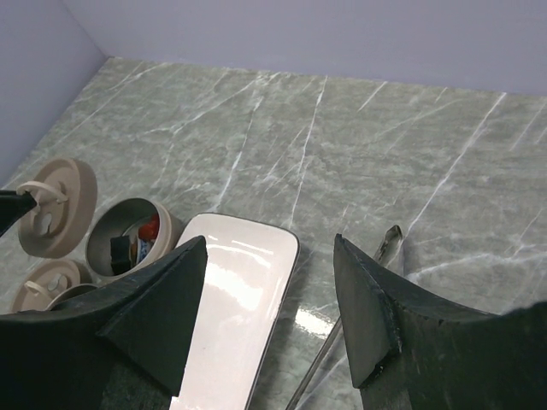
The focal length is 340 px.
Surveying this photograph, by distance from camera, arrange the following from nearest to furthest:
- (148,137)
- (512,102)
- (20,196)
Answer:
(20,196)
(512,102)
(148,137)

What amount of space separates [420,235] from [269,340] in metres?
0.194

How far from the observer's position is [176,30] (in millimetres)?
597

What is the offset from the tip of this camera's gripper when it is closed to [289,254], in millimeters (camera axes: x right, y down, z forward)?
(16, 37, 217)

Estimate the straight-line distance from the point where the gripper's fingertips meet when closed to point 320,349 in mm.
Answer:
235

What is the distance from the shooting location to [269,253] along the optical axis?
0.379 meters

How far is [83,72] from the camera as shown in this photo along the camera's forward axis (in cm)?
74.5

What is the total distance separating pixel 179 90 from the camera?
24.35 inches

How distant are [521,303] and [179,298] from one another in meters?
0.329

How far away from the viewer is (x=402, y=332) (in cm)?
6.3

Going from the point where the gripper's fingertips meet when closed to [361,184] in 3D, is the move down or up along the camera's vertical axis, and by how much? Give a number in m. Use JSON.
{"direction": "up", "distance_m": 0.041}

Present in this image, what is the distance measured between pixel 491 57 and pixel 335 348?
14.92 inches

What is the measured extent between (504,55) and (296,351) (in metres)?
0.409

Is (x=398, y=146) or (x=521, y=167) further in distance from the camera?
(x=398, y=146)

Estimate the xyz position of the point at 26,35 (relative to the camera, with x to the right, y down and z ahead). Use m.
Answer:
(-0.489, -0.324, 0.643)

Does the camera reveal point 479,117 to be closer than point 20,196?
No

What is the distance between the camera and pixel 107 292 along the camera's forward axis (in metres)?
0.085

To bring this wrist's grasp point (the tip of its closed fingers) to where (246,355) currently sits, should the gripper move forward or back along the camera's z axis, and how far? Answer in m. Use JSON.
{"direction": "forward", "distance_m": 0.188}

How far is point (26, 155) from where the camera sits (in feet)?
2.238

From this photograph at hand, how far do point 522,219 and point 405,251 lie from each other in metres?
0.121

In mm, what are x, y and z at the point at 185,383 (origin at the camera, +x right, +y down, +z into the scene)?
(-99, 190, 351)

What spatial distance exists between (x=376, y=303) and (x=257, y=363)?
27.6 centimetres

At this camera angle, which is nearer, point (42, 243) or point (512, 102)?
point (42, 243)

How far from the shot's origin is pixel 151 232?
0.409 m

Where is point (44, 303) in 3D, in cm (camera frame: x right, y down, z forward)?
(-31.6, 13.5, 44.6)

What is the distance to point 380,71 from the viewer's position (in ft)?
1.569

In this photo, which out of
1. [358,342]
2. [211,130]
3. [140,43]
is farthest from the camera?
[140,43]
